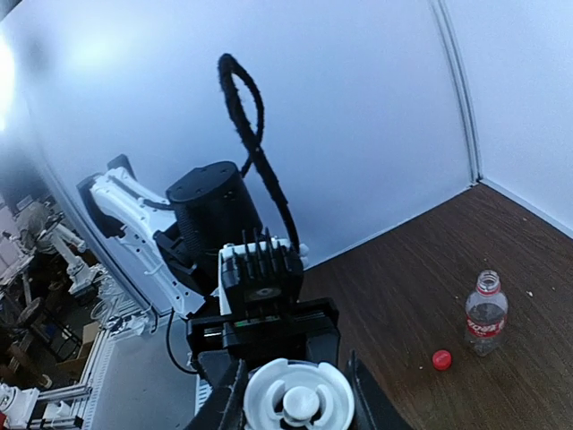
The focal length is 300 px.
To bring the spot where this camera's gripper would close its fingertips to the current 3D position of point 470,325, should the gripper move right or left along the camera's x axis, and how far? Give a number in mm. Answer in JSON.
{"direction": "right", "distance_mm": 247}

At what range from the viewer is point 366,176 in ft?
2.362

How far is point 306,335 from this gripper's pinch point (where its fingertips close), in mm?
84

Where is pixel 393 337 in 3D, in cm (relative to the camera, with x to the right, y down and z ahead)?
(17.9, 21.7, 48.1)

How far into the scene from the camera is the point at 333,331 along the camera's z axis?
175 millimetres

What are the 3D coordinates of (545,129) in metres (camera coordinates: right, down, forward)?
(0.511, -0.167, 0.444)

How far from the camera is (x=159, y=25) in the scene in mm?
502

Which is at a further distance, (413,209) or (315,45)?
(413,209)

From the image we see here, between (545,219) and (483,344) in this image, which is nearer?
(483,344)

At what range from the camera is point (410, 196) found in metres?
0.764

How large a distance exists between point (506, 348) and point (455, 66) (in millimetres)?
636

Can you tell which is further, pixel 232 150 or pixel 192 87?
pixel 232 150

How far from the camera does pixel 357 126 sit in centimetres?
66.6

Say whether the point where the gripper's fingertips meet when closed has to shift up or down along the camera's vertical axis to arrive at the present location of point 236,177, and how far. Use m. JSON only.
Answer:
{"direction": "up", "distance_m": 0.080}

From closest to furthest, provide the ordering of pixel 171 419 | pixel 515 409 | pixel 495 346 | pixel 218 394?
pixel 218 394, pixel 515 409, pixel 495 346, pixel 171 419

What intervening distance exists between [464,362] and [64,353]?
2.971 metres

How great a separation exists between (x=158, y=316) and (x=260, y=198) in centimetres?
46.3

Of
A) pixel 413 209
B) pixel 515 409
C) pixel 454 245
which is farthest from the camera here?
pixel 413 209

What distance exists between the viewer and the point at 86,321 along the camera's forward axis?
2350 millimetres

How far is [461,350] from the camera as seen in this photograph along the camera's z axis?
397 mm

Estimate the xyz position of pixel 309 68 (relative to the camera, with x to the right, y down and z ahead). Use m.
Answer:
(0.039, -0.306, 0.596)

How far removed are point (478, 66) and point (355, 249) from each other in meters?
0.540

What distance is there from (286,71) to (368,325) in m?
0.531

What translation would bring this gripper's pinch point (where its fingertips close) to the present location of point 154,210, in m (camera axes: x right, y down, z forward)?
(-0.160, -0.057, 0.238)

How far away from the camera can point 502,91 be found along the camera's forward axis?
0.525m

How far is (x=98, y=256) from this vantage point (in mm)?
672

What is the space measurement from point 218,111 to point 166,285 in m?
0.363
